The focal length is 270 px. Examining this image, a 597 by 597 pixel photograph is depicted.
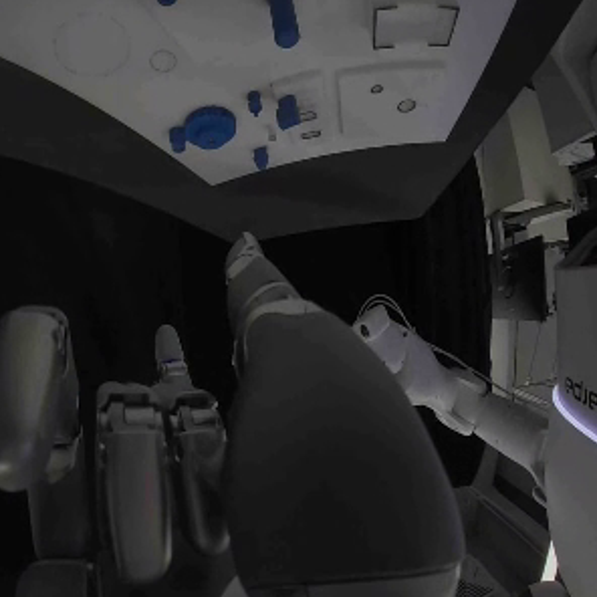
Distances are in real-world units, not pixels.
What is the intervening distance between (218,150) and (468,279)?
1.440 m

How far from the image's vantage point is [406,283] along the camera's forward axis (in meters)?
1.336

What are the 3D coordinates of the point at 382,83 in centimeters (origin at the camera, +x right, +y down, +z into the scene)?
(9.5, -18.2, 25.9)

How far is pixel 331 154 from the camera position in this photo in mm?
414

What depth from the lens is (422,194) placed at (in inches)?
22.97

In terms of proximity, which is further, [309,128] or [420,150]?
[420,150]

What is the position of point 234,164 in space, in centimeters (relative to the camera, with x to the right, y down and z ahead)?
(-9.2, -17.1, 40.3)

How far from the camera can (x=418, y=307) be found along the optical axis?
1330 millimetres

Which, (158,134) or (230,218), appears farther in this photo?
(230,218)

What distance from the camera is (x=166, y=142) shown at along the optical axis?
0.304 m

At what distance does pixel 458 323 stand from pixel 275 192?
122.0 cm

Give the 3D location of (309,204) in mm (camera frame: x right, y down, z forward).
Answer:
(29, -171, 618)

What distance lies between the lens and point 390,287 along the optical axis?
125.6 centimetres

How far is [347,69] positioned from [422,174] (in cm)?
30.4

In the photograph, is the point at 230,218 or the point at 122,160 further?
the point at 230,218

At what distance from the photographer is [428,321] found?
1.326 m

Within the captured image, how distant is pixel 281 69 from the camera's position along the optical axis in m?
0.240

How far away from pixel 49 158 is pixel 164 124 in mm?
164

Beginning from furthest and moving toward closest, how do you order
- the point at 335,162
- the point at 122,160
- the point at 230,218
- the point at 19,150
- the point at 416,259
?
the point at 416,259 → the point at 230,218 → the point at 335,162 → the point at 122,160 → the point at 19,150

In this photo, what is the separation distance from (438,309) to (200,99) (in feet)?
4.495

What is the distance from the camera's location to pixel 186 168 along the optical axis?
1.267 ft

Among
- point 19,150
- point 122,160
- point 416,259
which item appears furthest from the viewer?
point 416,259

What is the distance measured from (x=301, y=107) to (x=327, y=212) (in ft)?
1.281
